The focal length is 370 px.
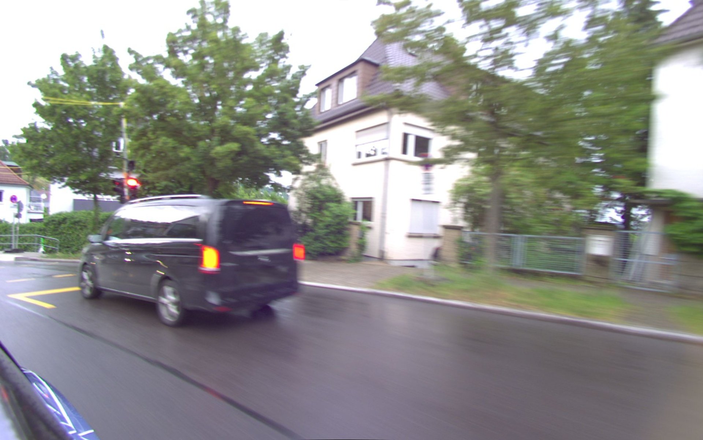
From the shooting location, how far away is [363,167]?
1619 centimetres

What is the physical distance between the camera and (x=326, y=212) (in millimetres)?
14015

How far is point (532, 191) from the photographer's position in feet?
38.9

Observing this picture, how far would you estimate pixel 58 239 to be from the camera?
71.5 ft

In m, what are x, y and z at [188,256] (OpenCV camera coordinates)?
(-2.17, 0.51, 5.03)

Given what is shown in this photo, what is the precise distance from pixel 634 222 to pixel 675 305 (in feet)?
40.7

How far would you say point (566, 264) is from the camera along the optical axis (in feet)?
32.3

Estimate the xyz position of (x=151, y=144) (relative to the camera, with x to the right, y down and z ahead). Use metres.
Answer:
(-6.98, -2.60, 13.12)

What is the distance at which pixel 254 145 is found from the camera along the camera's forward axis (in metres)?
11.1

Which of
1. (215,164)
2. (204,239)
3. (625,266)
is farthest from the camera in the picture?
(215,164)

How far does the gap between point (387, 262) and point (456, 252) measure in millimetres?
3786

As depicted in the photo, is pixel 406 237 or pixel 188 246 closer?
pixel 188 246

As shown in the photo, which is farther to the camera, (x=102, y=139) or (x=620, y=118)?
(x=102, y=139)

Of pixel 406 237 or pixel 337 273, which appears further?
pixel 406 237

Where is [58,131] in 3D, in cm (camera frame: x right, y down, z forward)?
(-1091, -323, 1383)

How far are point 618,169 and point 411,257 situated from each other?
25.4ft

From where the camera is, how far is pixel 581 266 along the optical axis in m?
10.1

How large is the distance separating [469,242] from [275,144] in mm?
7416

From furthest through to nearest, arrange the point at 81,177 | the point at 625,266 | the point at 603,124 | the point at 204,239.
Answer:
the point at 81,177 > the point at 625,266 > the point at 603,124 > the point at 204,239

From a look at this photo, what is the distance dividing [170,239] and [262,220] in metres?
1.34

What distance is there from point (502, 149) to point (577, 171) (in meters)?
1.43

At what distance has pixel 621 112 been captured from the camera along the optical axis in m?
7.44

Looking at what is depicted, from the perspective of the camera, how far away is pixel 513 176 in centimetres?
1100
